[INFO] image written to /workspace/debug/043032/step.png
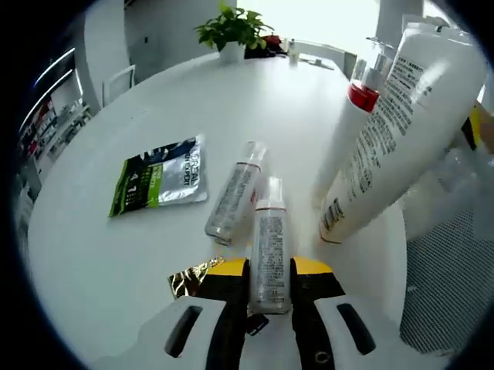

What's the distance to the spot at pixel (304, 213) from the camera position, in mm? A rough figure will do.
Approx. 170 millimetres.
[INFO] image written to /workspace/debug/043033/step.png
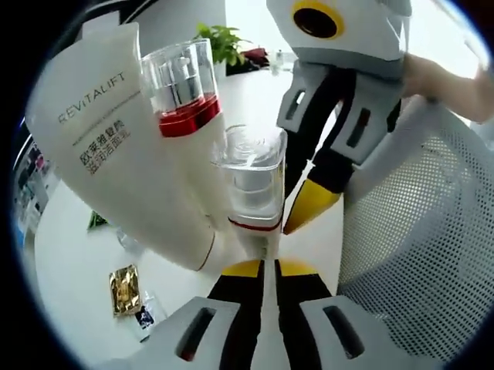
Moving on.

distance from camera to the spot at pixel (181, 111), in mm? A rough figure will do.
Approx. 69 millimetres.
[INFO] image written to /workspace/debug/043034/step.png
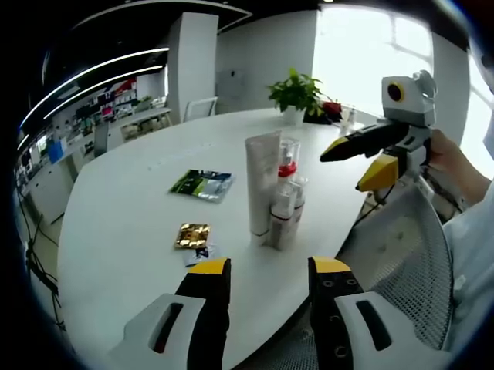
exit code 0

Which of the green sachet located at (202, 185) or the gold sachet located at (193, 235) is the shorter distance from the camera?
The gold sachet.
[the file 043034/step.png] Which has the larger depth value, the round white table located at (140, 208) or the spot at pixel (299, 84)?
The spot at pixel (299, 84).
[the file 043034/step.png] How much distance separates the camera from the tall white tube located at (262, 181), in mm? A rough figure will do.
Approx. 196 millimetres.
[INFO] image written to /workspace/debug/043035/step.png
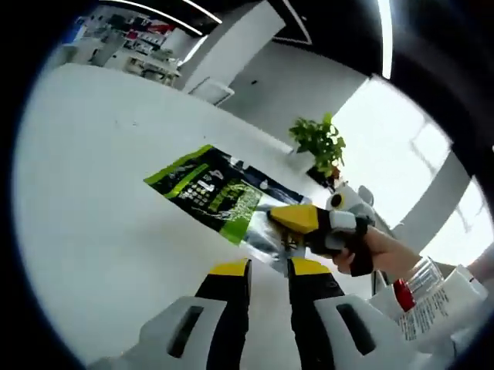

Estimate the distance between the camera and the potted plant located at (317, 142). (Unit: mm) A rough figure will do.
Approx. 803 millimetres.
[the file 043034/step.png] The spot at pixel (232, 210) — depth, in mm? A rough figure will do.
Approx. 339 millimetres.
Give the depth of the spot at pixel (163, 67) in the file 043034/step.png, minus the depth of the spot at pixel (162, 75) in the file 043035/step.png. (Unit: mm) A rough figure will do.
1435 millimetres.
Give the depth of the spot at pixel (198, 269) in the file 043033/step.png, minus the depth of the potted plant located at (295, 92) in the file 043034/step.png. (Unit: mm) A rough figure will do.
-737 millimetres.
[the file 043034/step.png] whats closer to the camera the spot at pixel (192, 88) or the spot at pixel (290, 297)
The spot at pixel (290, 297).
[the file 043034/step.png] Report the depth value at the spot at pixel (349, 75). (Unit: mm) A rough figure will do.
Approx. 1568 millimetres.
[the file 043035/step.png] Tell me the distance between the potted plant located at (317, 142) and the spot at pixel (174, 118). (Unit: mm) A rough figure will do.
Approx. 687 millimetres.
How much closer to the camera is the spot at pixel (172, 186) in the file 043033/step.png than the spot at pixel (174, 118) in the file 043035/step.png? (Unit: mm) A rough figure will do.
304 millimetres.
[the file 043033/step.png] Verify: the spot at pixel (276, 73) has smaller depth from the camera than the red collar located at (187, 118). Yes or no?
No.
